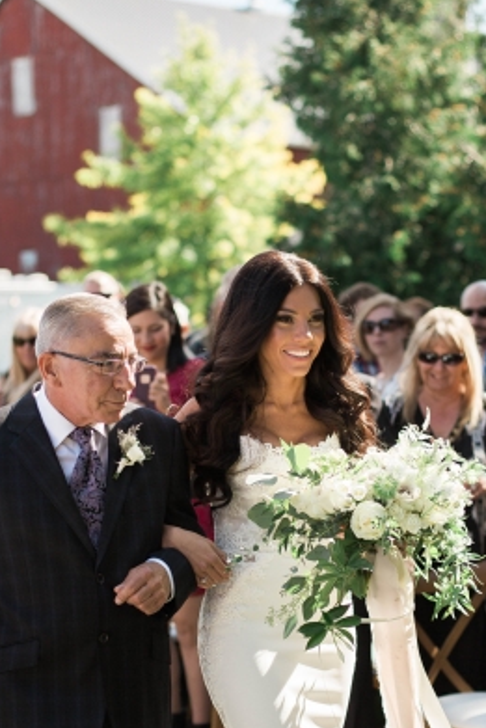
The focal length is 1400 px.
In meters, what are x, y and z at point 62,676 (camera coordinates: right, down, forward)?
(-0.50, 0.86, 3.81)

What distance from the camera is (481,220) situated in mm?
20182

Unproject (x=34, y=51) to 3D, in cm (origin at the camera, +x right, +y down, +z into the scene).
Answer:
(-668, -1002, 4522)

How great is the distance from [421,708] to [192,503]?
101 cm

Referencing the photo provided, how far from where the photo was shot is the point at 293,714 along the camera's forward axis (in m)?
4.22

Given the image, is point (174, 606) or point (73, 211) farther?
point (73, 211)

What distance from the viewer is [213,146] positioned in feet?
113

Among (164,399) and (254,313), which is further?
(164,399)

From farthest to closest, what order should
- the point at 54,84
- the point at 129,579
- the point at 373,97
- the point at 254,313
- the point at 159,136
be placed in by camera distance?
1. the point at 54,84
2. the point at 159,136
3. the point at 373,97
4. the point at 254,313
5. the point at 129,579

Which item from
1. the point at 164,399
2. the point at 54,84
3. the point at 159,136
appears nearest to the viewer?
the point at 164,399

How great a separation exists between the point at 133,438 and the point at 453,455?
3.21ft

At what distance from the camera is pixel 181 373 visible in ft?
25.3

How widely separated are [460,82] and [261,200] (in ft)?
26.2

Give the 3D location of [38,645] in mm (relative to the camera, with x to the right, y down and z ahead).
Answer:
(-557, 764, 3777)

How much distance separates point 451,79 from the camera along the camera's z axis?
28.1m

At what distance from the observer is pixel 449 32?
28.7 m

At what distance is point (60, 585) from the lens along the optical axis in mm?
3815

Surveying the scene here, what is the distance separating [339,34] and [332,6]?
1.85 ft

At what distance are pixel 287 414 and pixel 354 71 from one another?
2331cm

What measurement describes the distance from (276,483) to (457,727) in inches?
79.2

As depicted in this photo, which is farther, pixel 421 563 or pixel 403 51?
pixel 403 51

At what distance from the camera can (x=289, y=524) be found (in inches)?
162

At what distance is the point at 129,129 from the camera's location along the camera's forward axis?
4231 cm
